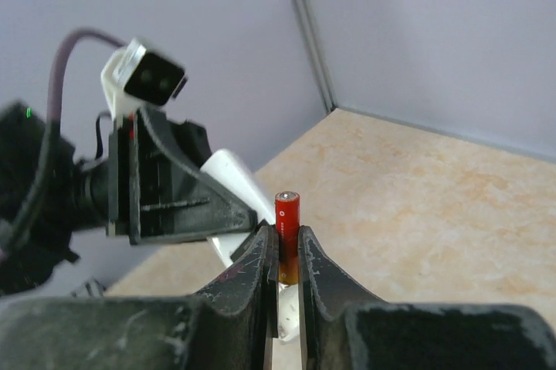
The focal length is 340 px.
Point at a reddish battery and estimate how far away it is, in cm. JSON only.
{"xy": [286, 200], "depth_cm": 13.4}
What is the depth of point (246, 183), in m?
0.221
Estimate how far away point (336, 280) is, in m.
0.085
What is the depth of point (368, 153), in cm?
72.6
